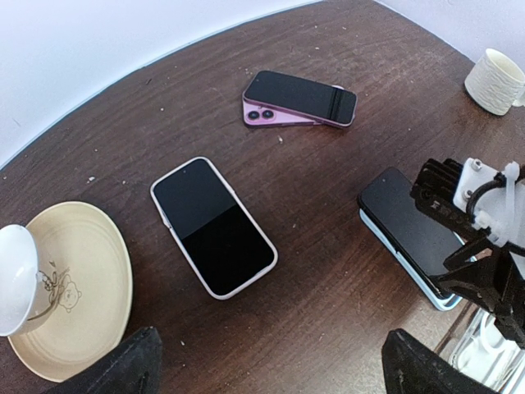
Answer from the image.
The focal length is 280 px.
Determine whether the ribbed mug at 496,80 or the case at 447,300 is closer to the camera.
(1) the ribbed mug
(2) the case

(2)

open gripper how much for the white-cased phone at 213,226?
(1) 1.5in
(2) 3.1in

(2)

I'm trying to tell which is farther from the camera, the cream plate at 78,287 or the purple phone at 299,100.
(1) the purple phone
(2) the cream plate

(1)

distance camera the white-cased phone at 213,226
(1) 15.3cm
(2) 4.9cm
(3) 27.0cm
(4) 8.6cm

(3)

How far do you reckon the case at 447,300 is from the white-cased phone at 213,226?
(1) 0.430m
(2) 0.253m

(2)

